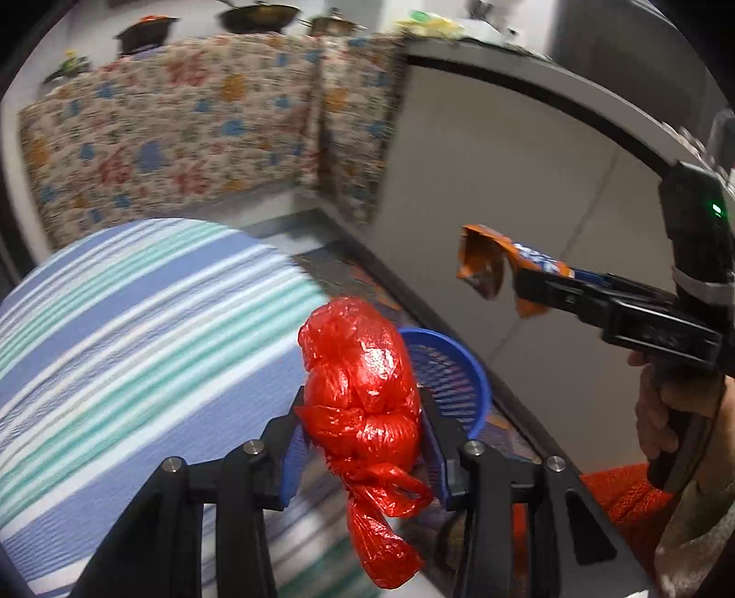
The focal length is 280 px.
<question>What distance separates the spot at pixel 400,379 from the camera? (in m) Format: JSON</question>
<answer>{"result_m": 0.098}</answer>
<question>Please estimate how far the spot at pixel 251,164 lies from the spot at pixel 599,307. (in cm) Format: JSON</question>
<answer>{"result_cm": 95.6}</answer>
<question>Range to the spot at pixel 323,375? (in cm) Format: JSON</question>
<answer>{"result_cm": 9.6}</answer>
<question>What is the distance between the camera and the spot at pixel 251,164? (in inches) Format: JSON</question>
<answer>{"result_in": 30.2}</answer>
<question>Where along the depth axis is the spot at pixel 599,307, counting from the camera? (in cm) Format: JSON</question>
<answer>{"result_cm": 9.0}</answer>
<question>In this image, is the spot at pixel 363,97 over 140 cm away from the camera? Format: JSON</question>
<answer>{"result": false}</answer>
